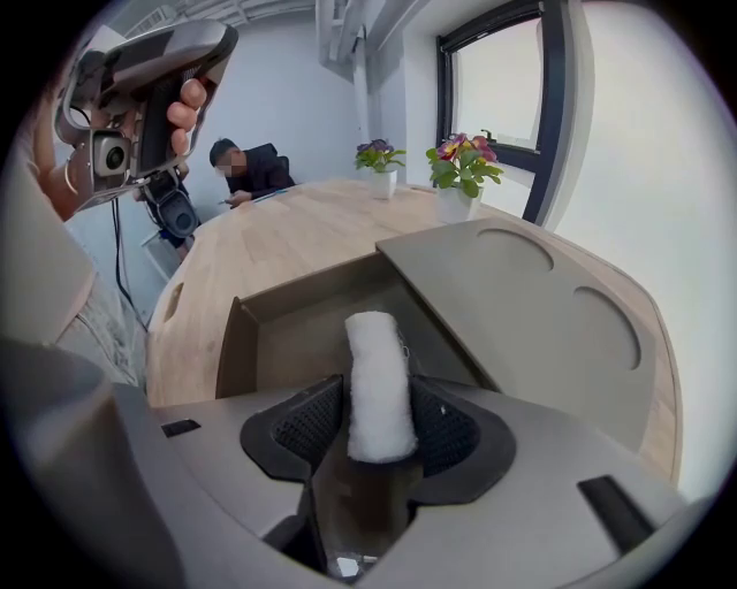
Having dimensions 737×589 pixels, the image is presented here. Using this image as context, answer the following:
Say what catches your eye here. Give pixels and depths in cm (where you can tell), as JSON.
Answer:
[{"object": "table", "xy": [281, 229], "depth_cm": 33.1}, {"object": "white roll", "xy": [373, 351]}, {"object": "grey box", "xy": [237, 346], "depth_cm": 10.6}]

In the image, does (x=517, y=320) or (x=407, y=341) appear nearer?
(x=517, y=320)

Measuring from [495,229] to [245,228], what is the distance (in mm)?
528

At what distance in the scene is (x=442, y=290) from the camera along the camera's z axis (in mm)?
106

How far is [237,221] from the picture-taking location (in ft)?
1.495

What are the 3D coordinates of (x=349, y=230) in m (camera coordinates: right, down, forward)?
(-0.043, -0.104, 0.288)

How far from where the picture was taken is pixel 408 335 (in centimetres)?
13.8

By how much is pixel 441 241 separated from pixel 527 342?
0.353 ft

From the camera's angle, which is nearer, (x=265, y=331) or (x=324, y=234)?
(x=265, y=331)

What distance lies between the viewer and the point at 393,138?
118.9cm

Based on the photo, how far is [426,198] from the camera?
1.366 feet

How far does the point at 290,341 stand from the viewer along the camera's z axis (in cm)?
13.8

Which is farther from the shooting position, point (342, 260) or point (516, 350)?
point (342, 260)

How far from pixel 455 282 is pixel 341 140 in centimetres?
233.8

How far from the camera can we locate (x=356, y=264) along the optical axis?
0.151 m

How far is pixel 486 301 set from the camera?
97 mm

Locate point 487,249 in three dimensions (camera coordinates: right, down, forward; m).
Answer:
(0.102, -0.038, 0.139)

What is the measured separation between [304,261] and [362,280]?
109 mm
